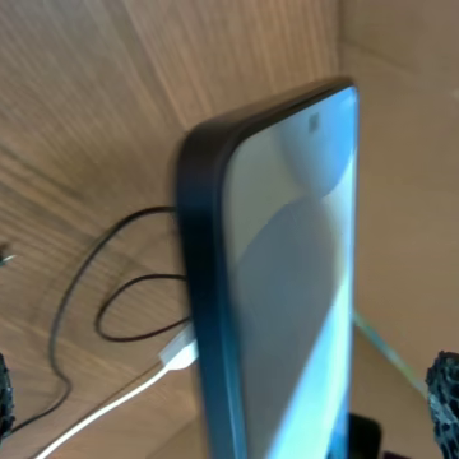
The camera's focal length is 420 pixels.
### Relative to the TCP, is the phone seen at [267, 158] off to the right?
yes

